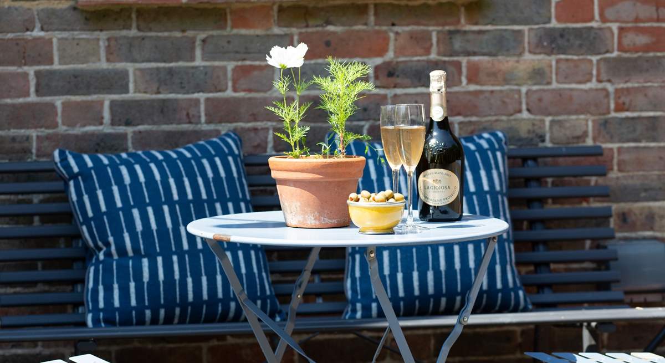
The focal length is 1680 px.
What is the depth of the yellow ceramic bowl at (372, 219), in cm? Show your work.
Edges: (348, 210), (404, 211)
Physical span ~ 8.8 cm
Span in pixels = sqrt((404 - 348)**2 + (211 - 210)**2) = 56 px
Depth = focal length * physical span / span in pixels = 1680 * 8.8 / 56 = 264.0 cm
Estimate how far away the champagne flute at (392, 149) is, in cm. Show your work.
Edges: (386, 105), (395, 193)
Physical span ~ 14.2 cm
Span in pixels = sqrt((395 - 386)**2 + (193 - 105)**2) = 88 px
Depth = focal length * physical span / span in pixels = 1680 * 14.2 / 88 = 271.1 cm
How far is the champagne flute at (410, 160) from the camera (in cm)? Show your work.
Edges: (411, 103), (410, 233)
Physical span ~ 20.9 cm
Span in pixels = sqrt((411 - 410)**2 + (233 - 103)**2) = 130 px
Depth = focal length * physical span / span in pixels = 1680 * 20.9 / 130 = 270.1 cm
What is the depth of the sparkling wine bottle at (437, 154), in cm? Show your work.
Edges: (440, 70), (440, 222)
Physical span ~ 25.3 cm
Span in pixels = 222 - 70 = 152 px
Depth = focal length * physical span / span in pixels = 1680 * 25.3 / 152 = 279.6 cm
